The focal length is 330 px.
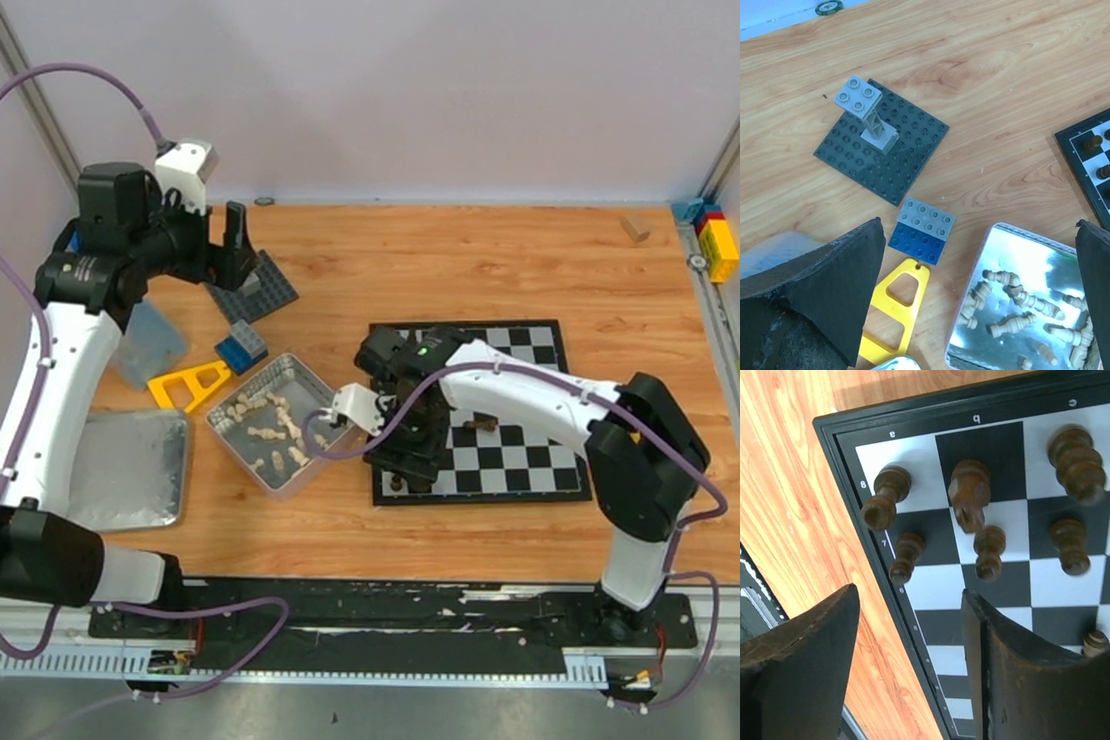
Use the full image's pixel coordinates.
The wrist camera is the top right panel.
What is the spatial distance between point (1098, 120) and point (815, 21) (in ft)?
1.377

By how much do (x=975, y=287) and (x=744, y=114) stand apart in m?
0.376

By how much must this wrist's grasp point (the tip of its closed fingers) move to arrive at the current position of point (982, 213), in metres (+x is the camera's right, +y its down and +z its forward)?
(0.052, 0.019, 0.288)

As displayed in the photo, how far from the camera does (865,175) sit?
0.448 m

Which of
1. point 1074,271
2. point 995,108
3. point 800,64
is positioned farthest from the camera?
point 800,64

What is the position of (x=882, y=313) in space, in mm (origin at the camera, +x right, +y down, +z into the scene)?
(-50, 159, 423)

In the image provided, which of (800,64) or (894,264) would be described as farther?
(800,64)

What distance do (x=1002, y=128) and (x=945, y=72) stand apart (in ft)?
0.375

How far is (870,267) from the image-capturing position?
13.5 cm

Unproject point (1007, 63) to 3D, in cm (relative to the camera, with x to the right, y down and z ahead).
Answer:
(11.9, -17.6, 47.1)

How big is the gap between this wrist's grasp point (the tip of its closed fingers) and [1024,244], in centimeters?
29.6

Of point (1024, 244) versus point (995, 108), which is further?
point (995, 108)

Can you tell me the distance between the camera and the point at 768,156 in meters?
0.470

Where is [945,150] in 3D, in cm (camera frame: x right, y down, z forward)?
(2.9, -4.6, 45.5)

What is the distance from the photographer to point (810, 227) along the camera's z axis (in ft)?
1.477

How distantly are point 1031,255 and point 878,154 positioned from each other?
23.8cm

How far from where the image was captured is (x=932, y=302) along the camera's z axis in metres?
0.420

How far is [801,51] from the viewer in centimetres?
49.6

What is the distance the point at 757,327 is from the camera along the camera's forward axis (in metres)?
0.070

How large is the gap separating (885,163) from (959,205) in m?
0.110

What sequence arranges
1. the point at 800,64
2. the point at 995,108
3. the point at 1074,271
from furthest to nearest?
1. the point at 800,64
2. the point at 995,108
3. the point at 1074,271

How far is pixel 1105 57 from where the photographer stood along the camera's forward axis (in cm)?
46.2

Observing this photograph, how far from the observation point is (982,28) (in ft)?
1.588

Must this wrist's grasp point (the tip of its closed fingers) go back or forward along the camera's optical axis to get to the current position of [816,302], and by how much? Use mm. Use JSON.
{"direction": "back", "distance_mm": 54}

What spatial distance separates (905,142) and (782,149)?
6.25 inches

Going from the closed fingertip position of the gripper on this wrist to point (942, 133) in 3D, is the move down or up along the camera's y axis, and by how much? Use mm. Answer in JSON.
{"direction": "up", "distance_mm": 87}

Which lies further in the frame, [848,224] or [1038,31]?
[1038,31]
